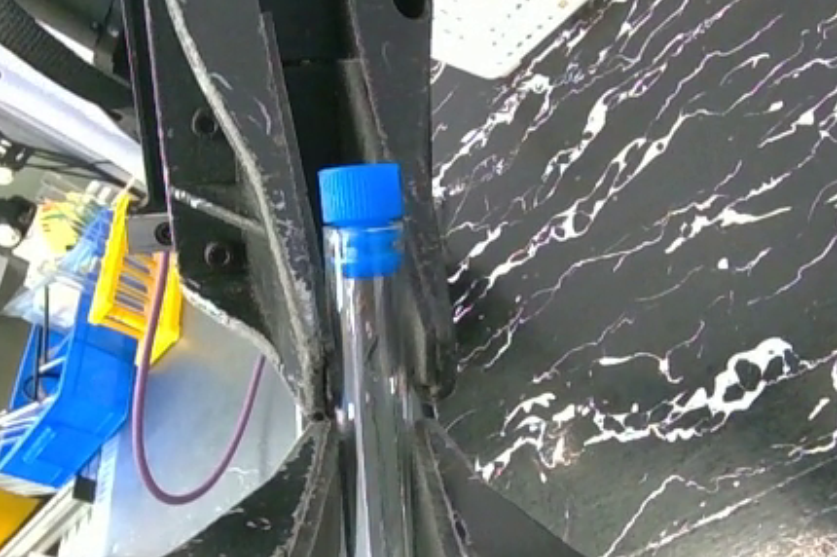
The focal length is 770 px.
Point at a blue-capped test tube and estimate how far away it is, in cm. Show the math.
Pixel: (363, 197)
Endpoints: (337, 411), (413, 406)
Span in pixels = √((413 − 337)² + (411 − 406)²) = 76 px
Actual span ≈ 1.2 cm
Distance from the camera = focal length × actual span ÷ span in pixels = 770 × 1.2 ÷ 76 = 12.2 cm
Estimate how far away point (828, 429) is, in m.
0.307
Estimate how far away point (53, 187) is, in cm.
105.4
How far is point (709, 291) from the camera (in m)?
0.377
